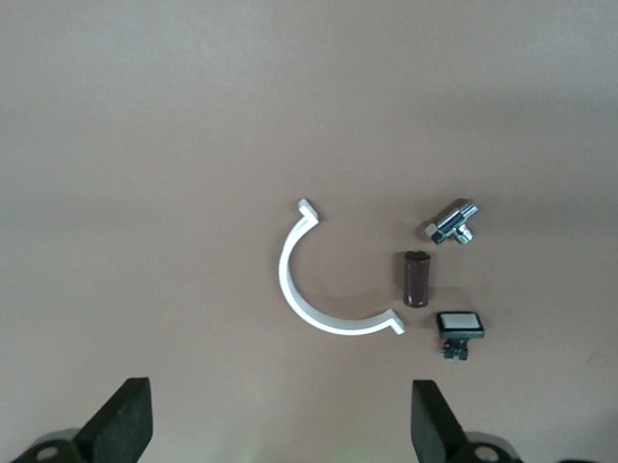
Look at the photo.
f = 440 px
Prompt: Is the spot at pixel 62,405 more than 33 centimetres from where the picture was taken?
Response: yep

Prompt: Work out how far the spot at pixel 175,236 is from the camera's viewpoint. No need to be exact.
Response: approx. 54 centimetres

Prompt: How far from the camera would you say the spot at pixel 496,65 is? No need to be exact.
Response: approx. 44 centimetres

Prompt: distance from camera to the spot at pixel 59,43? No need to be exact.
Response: approx. 47 centimetres

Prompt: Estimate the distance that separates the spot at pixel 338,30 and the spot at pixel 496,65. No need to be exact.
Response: approx. 16 centimetres

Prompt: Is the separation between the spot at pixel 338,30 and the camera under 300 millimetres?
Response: nope

